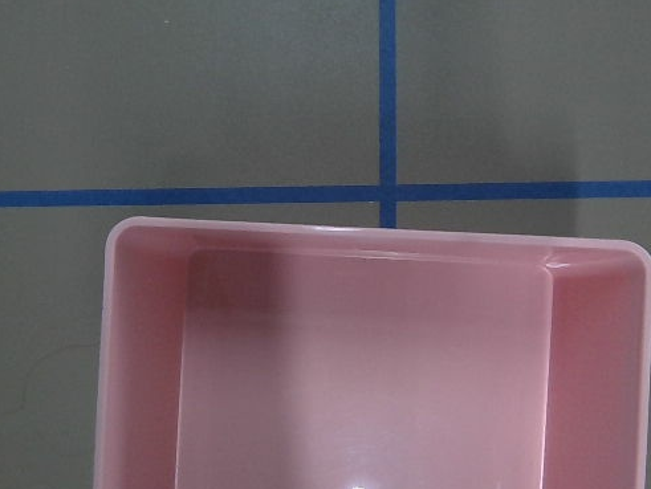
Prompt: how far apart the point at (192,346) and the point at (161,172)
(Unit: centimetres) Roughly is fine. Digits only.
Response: 11

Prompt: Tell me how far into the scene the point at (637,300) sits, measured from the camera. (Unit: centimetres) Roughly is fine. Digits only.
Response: 28

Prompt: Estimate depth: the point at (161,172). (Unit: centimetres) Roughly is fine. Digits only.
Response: 39

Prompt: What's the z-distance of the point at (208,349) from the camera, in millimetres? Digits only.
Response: 376

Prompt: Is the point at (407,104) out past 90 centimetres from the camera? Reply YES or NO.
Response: NO.

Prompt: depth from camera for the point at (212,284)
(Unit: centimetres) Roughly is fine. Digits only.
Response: 38

